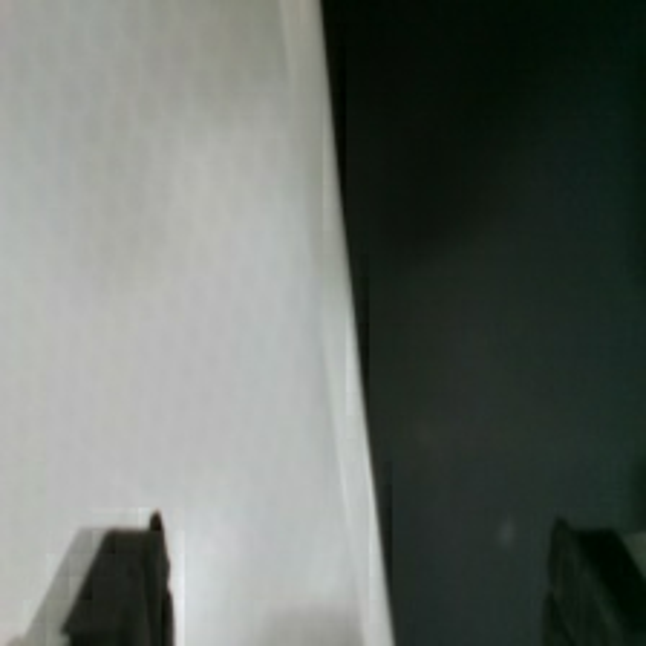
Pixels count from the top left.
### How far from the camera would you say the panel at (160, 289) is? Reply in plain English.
The distance between the lens and the panel at (160, 289) is 4.7 inches.

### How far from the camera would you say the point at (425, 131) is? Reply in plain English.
The distance between the lens and the point at (425, 131) is 4.5 inches.

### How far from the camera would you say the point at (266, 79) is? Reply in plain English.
The distance between the lens and the point at (266, 79) is 4.3 inches.

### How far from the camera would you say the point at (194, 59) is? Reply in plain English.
The distance between the lens and the point at (194, 59) is 4.3 inches.

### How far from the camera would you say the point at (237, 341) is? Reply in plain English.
The distance between the lens and the point at (237, 341) is 4.9 inches.

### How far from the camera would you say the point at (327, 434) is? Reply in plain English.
The distance between the lens and the point at (327, 434) is 5.1 inches.

